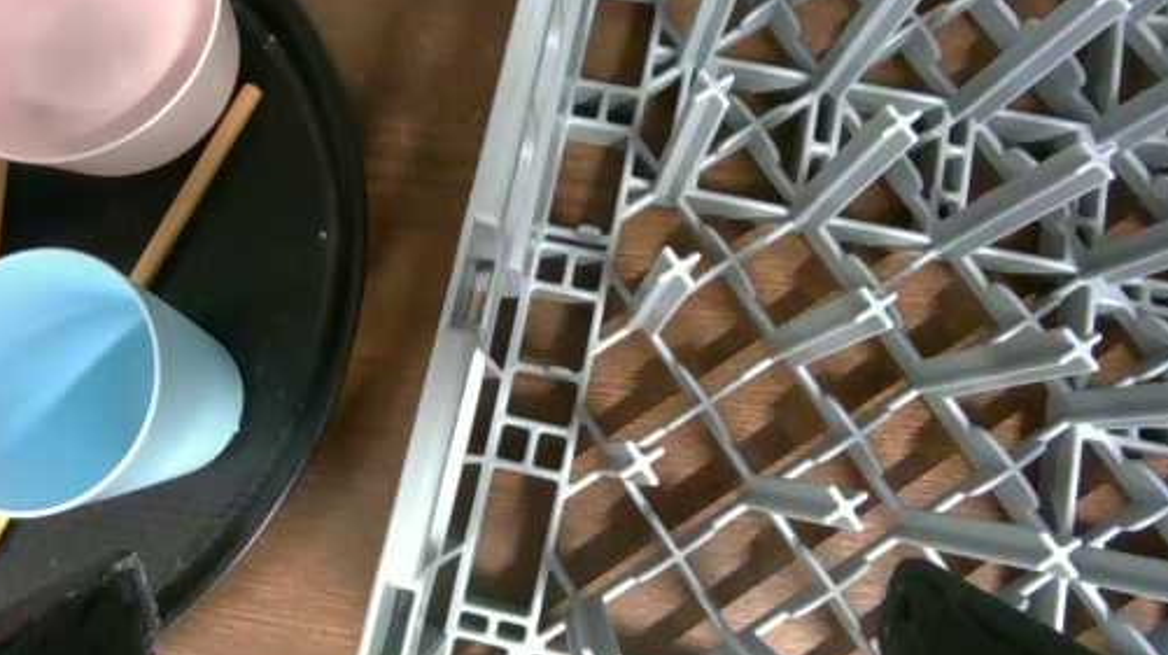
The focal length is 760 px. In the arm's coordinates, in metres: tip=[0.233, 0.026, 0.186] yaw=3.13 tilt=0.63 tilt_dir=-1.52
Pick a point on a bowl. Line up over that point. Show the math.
Bowl: pixel (66, 45)
Where the gripper would land: (531, 512)
Error right in the image ≈ -0.200 m
Error up in the image ≈ 0.192 m
Image right, in the arm's axes = (cos(yaw), sin(yaw)) = (cos(3.13), sin(3.13)) = (-1.000, 0.012)
Image up, in the arm's axes = (-sin(yaw), cos(yaw)) = (-0.012, -1.000)
Move = error right × image right + error up × image up = -0.200 × (-1.000, 0.012) + 0.192 × (-0.012, -1.000) = (0.198, -0.194) m
Target = tip + move = (0.233, 0.026) + (0.198, -0.194) = (0.431, -0.168) m
Distance to move = √(0.198² + (-0.194)²) = 0.277 m
Lined up before the move (within 0.02 m)? 0.277 ≥ 0.02, so no
